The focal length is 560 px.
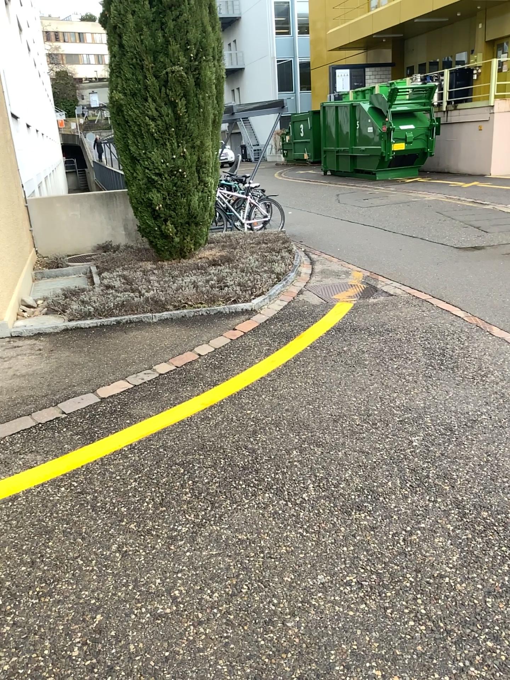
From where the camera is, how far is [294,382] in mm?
3686

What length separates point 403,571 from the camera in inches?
81.2

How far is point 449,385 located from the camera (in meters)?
3.58

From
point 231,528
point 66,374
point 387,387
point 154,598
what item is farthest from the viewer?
point 66,374

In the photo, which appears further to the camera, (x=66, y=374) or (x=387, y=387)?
(x=66, y=374)

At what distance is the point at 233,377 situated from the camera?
3.77 meters

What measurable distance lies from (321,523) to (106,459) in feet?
3.80

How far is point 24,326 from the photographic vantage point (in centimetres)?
473

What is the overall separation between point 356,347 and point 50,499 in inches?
96.6

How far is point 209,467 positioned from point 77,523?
0.68 metres

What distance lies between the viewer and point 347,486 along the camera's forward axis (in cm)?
258

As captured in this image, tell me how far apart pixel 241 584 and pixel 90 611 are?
526mm

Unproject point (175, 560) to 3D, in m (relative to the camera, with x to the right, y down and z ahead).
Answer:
(-0.30, 0.87, 2.15)

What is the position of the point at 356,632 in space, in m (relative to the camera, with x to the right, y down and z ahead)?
(0.33, 0.97, 1.82)

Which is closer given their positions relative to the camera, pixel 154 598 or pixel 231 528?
pixel 154 598

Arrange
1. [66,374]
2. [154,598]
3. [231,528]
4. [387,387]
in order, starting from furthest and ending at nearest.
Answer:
[66,374]
[387,387]
[231,528]
[154,598]

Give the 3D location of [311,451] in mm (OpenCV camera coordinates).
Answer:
(290, 606, 2875)

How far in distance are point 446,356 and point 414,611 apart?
2.44 m

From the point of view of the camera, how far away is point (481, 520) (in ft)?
7.56

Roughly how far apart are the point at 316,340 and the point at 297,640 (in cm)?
274

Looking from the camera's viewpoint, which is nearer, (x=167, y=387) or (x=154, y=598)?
(x=154, y=598)

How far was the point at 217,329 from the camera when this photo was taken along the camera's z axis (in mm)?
4621

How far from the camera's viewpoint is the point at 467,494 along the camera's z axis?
2473mm
